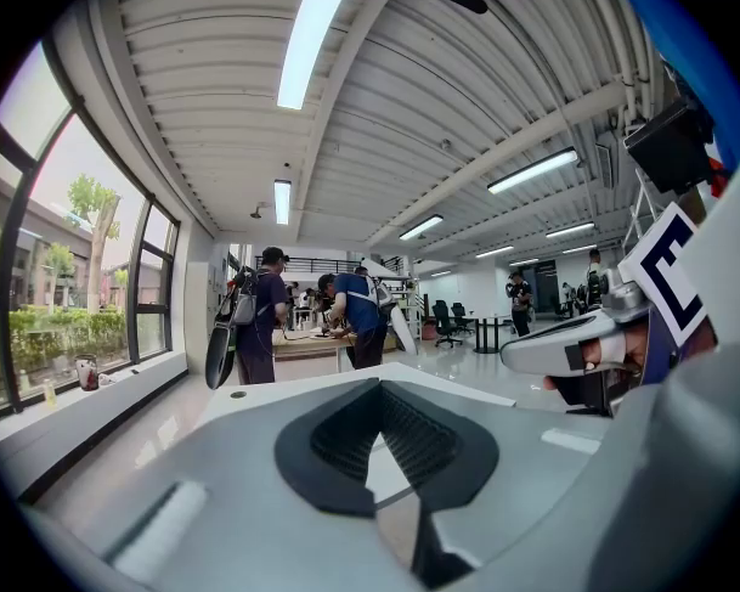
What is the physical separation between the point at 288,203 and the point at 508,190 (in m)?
3.62

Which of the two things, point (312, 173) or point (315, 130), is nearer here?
point (315, 130)

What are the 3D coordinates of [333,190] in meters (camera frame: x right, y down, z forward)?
(-0.600, -1.714, 2.694)

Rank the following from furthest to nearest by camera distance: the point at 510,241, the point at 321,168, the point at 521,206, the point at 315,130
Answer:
1. the point at 510,241
2. the point at 521,206
3. the point at 321,168
4. the point at 315,130

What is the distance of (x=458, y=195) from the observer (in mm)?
2789

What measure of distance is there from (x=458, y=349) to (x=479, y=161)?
3.60m

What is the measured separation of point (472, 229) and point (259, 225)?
507.7 centimetres

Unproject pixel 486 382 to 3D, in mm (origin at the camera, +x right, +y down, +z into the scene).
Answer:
(1578, 1189, 2107)

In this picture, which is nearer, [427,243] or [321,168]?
[321,168]

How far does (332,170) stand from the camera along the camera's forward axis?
2227 millimetres

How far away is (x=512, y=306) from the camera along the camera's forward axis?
136.10 inches

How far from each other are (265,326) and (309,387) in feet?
2.66

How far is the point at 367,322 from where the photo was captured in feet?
4.69

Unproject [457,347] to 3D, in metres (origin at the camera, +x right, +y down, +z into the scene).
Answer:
(2.058, 1.218, 3.993)

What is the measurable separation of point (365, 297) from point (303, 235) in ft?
12.12

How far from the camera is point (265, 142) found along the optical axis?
1567 mm

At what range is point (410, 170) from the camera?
7.409ft

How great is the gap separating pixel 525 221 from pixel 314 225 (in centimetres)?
502.1

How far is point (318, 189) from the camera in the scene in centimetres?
262.3

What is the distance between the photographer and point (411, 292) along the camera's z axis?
4.95 meters

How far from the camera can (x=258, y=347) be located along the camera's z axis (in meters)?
1.16

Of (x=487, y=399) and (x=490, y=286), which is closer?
(x=487, y=399)

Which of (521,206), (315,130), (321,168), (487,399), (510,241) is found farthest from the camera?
(510,241)
